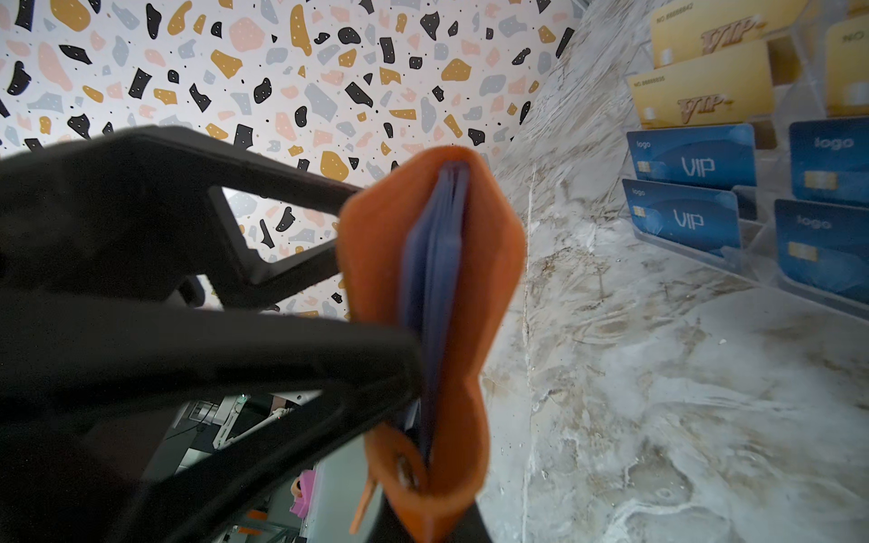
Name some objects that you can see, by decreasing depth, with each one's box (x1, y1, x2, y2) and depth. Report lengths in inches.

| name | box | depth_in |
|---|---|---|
| blue VIP card | [622, 179, 741, 257] | 7.6 |
| gold VIP card | [650, 0, 808, 84] | 7.4 |
| blue VIP card | [627, 124, 757, 220] | 6.9 |
| gold VIP card | [627, 41, 774, 129] | 6.4 |

